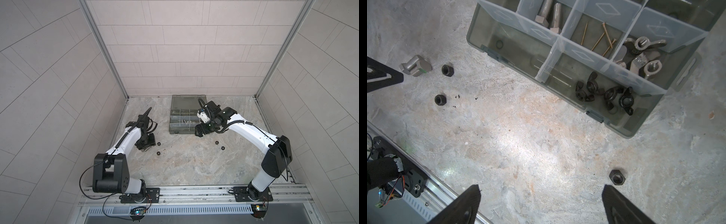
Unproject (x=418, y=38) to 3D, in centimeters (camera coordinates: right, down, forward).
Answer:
(-28.6, -18.3, 29.6)

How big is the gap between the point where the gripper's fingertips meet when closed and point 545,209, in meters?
0.214

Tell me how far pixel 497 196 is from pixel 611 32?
37.6 centimetres

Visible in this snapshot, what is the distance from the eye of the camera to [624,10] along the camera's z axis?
0.527ft

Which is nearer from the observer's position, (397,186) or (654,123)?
(654,123)

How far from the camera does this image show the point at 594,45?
20.6cm

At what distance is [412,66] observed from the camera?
29.3 centimetres

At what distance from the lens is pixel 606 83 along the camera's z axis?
21.1 cm

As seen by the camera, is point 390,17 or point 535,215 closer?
point 535,215

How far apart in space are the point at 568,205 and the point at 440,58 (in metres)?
0.412

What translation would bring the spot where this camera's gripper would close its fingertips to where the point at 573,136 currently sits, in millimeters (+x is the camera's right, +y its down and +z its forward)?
(64, -23, 142)

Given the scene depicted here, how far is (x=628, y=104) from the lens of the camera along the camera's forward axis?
0.202 m

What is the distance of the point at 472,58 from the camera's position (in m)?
0.269

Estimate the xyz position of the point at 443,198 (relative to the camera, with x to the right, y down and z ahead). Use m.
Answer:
(-0.256, 0.191, 0.332)

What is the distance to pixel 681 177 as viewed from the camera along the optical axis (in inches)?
7.96

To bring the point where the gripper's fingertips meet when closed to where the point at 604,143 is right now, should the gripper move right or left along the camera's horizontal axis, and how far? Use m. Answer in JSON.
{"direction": "right", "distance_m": 0.116}

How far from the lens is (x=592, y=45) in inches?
8.26

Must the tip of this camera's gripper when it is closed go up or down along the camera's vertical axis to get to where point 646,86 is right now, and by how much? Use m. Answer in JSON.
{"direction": "up", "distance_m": 0.091}

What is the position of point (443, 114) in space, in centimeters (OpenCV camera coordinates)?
(-23.3, -1.5, 30.4)

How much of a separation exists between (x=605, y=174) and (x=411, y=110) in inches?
18.95

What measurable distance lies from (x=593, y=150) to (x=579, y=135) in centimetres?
3.6

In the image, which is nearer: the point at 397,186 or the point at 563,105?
the point at 563,105

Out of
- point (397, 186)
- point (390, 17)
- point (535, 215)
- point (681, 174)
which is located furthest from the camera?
point (397, 186)

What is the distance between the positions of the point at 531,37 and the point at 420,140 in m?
0.371

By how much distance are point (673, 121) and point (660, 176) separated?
87 mm

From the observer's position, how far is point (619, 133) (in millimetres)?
175

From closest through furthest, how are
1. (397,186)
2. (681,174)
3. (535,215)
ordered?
1. (681,174)
2. (535,215)
3. (397,186)
